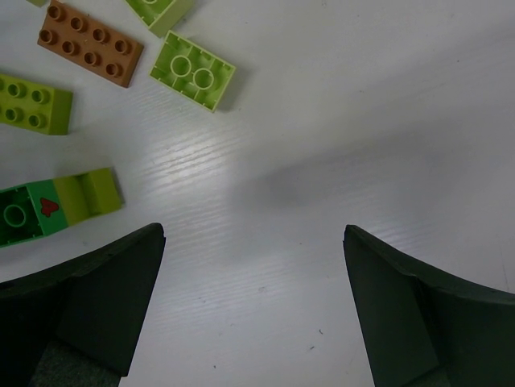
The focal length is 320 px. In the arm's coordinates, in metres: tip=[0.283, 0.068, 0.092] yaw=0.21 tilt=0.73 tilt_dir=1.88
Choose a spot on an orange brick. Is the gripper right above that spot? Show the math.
Orange brick: pixel (70, 34)
Where the gripper would land: (267, 201)
Error right in the picture ≈ -0.131 m
Error up in the picture ≈ 0.113 m
Picture right, in the arm's axes = (cos(yaw), sin(yaw)) = (cos(0.21), sin(0.21)) = (0.978, 0.208)
Picture up, in the arm's axes = (-sin(yaw), cos(yaw)) = (-0.208, 0.978)
Move = error right × picture right + error up × picture up = -0.131 × (0.978, 0.208) + 0.113 × (-0.208, 0.978) = (-0.152, 0.083) m
Target = tip + move = (0.283, 0.068) + (-0.152, 0.083) = (0.131, 0.151) m
Length of the move = √((-0.152)² + 0.083²) = 0.173 m
Lined up (within 0.02 m)? 0.173 ≥ 0.02, so no
